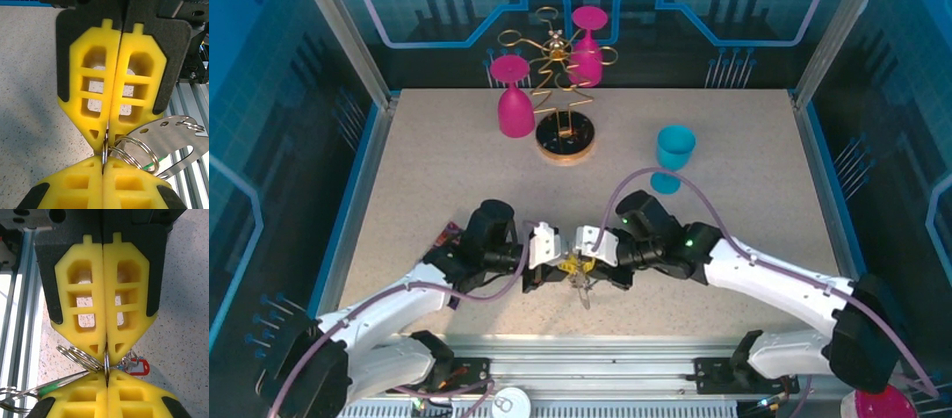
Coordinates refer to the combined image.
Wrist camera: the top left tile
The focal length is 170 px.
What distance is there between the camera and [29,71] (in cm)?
36.7

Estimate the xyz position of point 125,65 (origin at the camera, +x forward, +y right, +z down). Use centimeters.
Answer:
(7.1, 0.9, -1.6)

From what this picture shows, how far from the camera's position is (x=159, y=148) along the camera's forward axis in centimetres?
9.2

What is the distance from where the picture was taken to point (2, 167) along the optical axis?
0.237 metres

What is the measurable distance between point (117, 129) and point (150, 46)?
0.041 meters

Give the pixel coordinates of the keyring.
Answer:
(181, 139)

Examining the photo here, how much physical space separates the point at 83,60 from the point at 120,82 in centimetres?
1.9

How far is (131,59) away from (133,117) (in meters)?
0.029

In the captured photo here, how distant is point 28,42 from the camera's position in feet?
1.432

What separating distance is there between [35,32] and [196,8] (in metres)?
0.480

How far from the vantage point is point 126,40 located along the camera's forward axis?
67mm

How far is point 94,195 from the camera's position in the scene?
0.188ft

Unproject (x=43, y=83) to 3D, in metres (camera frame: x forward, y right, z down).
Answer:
(0.344, -0.125, -0.043)

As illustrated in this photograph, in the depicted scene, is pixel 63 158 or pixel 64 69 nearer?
pixel 64 69

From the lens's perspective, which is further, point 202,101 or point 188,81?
point 188,81

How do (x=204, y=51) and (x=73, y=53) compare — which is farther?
(x=204, y=51)

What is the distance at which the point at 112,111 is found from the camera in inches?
3.15

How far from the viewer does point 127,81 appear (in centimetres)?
7.4

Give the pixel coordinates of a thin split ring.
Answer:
[134, 152]
